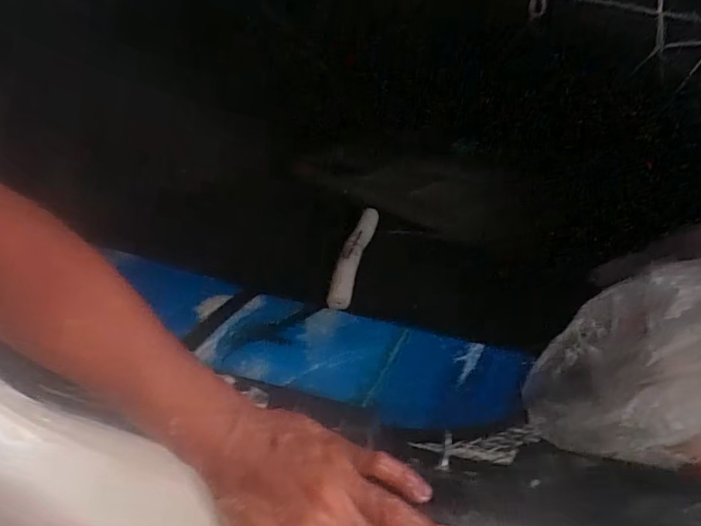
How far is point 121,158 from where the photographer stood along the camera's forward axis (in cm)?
103.5

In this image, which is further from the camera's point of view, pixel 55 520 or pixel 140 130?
pixel 140 130

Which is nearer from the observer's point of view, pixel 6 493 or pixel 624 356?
pixel 6 493

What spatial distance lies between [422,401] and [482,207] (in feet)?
3.44

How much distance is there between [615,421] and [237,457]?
0.962 ft

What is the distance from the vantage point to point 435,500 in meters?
0.34

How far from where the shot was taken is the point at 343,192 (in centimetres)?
113.9

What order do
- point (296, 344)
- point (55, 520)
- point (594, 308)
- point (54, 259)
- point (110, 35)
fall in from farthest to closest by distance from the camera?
point (110, 35), point (296, 344), point (594, 308), point (55, 520), point (54, 259)

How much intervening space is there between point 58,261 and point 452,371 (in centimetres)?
37.5

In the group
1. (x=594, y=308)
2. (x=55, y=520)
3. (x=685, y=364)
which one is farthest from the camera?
(x=594, y=308)

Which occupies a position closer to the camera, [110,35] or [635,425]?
[635,425]

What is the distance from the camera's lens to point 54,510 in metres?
0.39

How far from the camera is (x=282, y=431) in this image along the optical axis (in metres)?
0.35

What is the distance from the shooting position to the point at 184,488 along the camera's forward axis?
377mm

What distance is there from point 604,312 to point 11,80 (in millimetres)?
951

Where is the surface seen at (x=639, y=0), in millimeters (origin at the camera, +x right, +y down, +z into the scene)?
(478, -434, 843)

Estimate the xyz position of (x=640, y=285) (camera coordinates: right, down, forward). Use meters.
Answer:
(0.276, 0.022, 0.486)

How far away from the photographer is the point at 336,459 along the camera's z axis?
0.34 metres

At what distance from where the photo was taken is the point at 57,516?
1.271 ft

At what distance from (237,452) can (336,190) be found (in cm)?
84.9

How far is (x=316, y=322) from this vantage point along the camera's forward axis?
0.59m

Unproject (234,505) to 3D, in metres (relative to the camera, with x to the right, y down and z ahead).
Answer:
(-0.073, 0.153, 0.322)

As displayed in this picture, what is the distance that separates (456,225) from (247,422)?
1.15 metres
